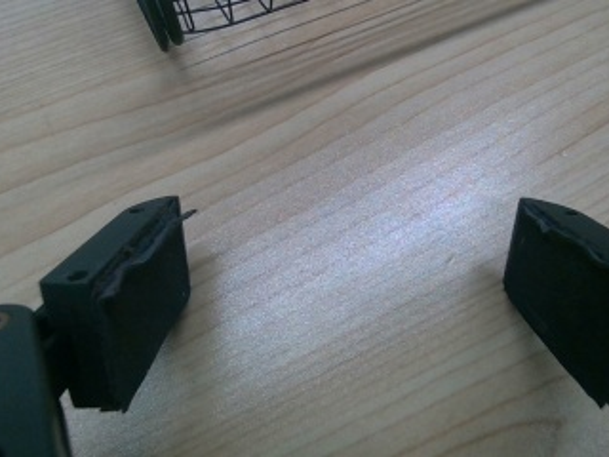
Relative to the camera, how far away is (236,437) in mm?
91

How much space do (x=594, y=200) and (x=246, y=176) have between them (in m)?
0.10

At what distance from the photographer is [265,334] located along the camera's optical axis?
0.10 m

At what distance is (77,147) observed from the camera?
0.12 metres

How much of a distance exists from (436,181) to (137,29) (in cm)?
11.3

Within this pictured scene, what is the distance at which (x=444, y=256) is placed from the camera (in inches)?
4.21

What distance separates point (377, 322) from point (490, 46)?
0.335ft

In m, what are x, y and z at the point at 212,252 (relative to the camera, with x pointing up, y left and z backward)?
(-0.006, 0.024, -0.109)

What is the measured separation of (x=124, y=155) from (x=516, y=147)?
11.6cm

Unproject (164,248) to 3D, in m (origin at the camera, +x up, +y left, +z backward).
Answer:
(-0.004, 0.027, -0.083)

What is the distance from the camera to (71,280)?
0.06m

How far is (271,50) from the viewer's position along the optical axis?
13.8 centimetres

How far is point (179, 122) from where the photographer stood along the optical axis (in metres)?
0.13

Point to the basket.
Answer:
(206,14)

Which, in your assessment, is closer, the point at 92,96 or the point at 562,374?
the point at 562,374

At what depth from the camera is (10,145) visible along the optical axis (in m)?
0.12

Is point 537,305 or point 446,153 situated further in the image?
point 446,153

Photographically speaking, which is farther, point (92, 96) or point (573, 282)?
point (92, 96)
